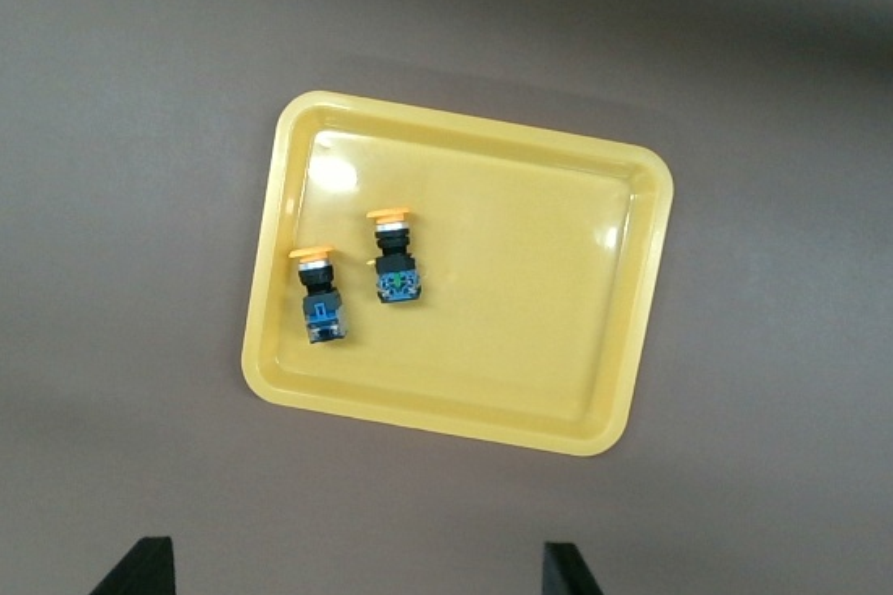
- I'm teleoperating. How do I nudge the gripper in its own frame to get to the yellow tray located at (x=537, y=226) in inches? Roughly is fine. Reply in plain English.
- Go 5in right, 4in up and 16in forward.
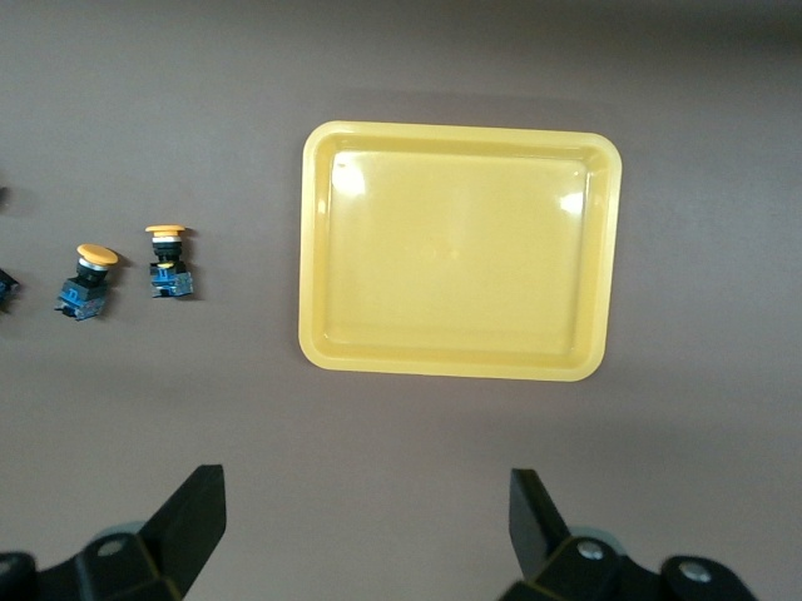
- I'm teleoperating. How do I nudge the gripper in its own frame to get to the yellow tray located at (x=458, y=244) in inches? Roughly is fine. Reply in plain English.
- Go 3in right, 3in up and 15in forward.
